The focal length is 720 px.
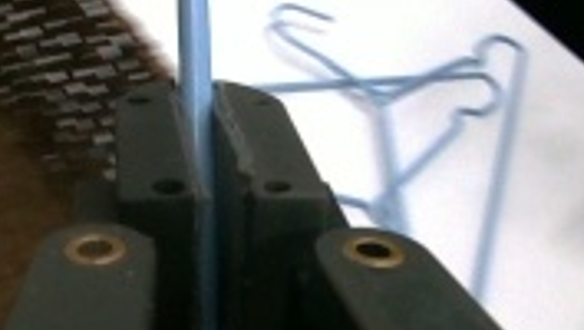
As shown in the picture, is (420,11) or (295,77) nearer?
(295,77)

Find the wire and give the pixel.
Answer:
(199, 64)

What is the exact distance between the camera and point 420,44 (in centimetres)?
61.7

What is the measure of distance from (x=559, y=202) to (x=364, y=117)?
6.21 inches

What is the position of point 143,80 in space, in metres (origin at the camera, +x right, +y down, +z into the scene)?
(-0.059, -0.033, 0.282)

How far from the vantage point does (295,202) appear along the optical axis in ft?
0.290

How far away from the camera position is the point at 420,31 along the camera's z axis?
63.3 cm

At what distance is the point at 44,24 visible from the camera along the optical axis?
315 millimetres

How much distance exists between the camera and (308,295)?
0.084 meters

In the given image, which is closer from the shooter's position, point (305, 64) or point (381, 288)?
point (381, 288)

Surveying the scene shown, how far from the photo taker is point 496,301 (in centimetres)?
45.8

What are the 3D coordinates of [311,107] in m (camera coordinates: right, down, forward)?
(0.011, -0.038, 0.500)

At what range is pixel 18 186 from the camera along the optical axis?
13.54 inches

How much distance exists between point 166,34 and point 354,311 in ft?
1.410

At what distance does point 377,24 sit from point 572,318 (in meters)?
0.266

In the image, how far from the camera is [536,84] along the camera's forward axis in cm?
65.9
